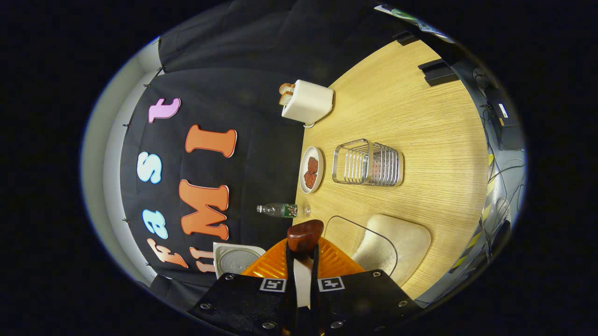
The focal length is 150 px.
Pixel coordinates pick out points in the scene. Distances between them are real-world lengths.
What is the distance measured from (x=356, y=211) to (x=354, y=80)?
450 mm

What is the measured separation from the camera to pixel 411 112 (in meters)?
0.20

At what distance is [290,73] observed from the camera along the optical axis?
0.72m

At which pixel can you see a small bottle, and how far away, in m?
[279, 210], 0.558 m

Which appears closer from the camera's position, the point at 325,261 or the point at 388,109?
the point at 325,261

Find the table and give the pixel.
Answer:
(420,116)

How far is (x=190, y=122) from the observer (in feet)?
2.11

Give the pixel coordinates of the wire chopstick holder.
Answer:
(369, 162)

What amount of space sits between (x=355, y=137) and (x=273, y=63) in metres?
0.73

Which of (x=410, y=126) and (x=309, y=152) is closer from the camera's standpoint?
(x=410, y=126)

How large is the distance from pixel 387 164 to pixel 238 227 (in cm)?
81.9

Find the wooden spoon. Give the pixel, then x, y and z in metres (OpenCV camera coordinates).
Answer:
[305,235], at (0.005, 0.056, 0.104)

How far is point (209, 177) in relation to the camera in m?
0.69

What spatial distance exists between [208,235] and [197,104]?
883 millimetres

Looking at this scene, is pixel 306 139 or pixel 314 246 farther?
pixel 306 139

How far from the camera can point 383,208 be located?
261mm

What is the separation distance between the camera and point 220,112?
27.46 inches

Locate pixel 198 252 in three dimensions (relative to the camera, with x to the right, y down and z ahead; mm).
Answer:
(-641, 589, 646)

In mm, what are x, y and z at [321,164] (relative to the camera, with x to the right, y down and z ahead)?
(81, -26, 539)

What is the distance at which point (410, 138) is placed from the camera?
210 mm

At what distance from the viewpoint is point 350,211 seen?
0.37m
